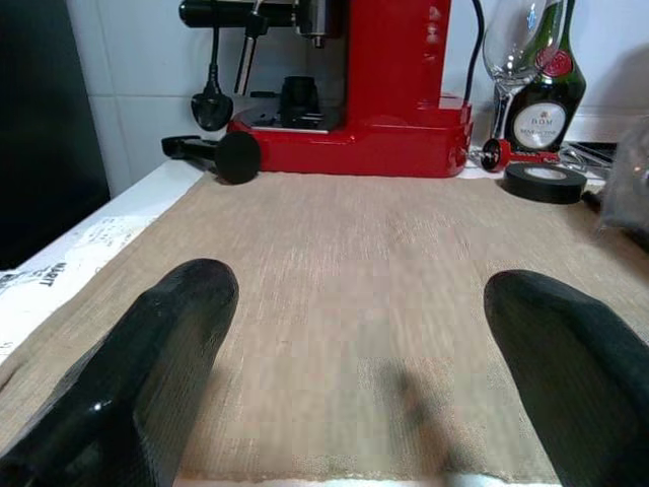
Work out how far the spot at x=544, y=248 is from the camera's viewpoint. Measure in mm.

around 283 millimetres

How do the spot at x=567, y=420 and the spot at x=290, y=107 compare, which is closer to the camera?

the spot at x=567, y=420

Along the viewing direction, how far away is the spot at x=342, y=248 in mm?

around 276 millimetres

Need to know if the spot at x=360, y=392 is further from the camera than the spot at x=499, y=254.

nope

